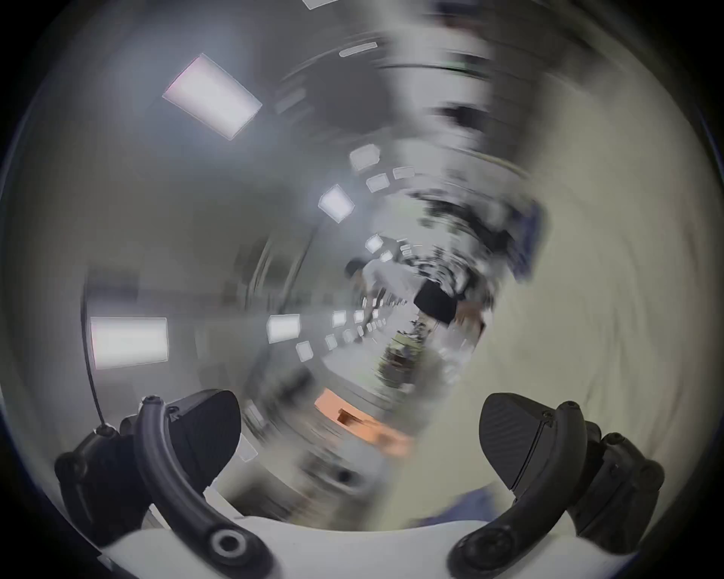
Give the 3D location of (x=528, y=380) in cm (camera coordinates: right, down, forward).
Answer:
(43.4, 23.7, 41.7)

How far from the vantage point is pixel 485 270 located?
3367mm

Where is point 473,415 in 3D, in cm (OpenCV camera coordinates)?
(37.9, 42.4, 58.3)

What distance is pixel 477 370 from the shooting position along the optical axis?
80.0 cm

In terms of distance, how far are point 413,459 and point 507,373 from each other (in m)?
0.573

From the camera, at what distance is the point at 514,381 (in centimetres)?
47.7

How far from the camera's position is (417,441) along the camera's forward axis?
85.8 centimetres

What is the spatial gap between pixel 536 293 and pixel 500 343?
24.8 centimetres

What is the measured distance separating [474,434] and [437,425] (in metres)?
0.350

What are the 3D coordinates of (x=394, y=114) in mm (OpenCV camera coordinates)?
(254, -1366, 1287)

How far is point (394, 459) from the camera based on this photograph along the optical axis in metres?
0.944

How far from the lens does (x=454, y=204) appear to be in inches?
102.57

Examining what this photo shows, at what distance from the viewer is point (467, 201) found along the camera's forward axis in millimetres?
2520

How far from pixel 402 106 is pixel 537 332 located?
168.4 centimetres

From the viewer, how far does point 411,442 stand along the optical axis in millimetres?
929

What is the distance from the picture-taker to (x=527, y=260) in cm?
71.9
